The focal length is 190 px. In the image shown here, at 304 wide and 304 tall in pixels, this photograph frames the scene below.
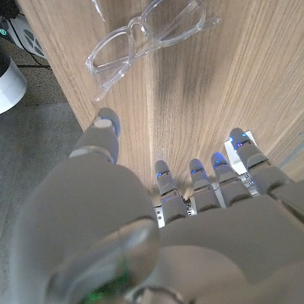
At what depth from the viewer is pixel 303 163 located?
51.8cm

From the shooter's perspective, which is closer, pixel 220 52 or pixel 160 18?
pixel 160 18

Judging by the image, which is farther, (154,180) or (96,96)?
(154,180)

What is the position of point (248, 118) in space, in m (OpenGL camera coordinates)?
(0.174, 0.055, -0.333)

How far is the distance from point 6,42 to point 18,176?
0.64 metres

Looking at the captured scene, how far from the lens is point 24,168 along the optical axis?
1120 mm

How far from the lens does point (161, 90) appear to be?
263mm

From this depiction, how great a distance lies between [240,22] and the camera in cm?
20.5

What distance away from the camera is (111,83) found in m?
0.25

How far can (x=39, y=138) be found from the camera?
1.23m

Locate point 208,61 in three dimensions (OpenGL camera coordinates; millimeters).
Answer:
(72, 103, -238)

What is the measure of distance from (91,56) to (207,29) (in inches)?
5.12

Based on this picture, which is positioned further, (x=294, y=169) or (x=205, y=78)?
(x=294, y=169)

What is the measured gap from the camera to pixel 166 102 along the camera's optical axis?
0.28 m

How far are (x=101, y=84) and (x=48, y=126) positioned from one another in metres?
1.20

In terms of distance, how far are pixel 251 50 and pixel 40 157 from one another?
4.019ft

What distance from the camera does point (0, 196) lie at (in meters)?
1.04

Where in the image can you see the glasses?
[140, 36]
